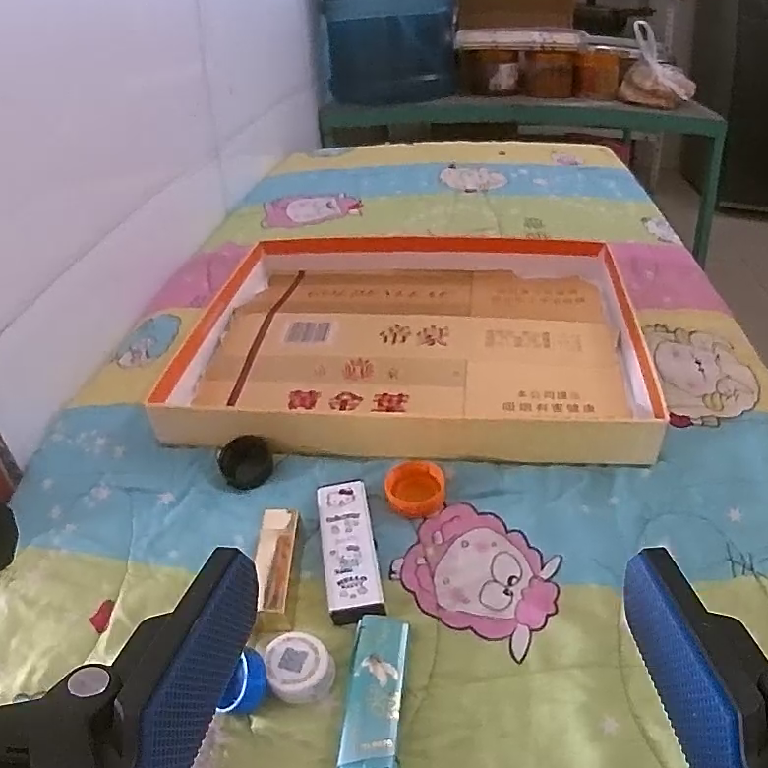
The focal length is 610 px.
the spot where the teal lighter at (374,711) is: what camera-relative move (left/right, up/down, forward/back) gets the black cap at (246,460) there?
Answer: 3.3 inches right, 3.4 inches down, 4.4 inches back
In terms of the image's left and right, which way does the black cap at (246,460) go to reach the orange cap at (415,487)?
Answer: Right
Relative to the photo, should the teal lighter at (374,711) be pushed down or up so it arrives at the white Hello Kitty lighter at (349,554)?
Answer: Up
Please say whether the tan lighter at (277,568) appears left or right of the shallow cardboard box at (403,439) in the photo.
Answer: Left
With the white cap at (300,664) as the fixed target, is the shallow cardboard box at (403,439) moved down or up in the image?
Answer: Down
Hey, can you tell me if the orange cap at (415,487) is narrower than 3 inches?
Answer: Yes
